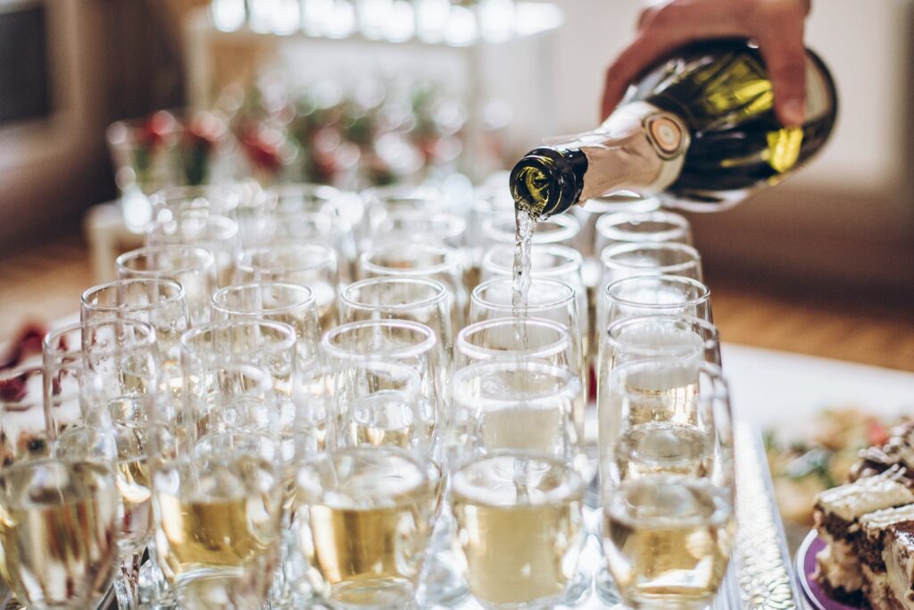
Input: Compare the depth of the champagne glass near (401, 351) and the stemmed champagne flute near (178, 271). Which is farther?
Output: the stemmed champagne flute
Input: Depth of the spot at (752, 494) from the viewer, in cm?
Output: 97.3 centimeters
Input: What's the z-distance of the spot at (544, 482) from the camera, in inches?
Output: 29.5 inches
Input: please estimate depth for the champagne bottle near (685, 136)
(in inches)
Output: 40.6 inches
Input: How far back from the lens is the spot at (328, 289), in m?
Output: 0.961 meters
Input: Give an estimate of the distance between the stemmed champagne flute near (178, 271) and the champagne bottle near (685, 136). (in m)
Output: 0.323 meters
